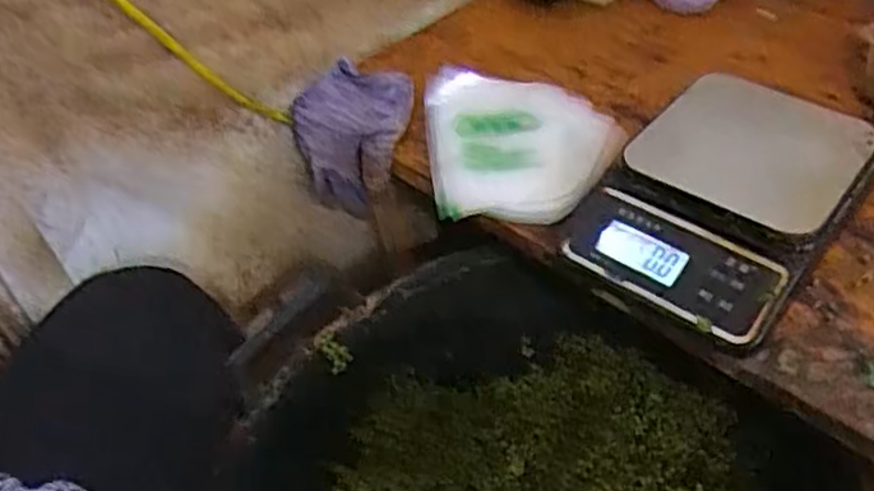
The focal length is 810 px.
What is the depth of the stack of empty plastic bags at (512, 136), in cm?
60.6
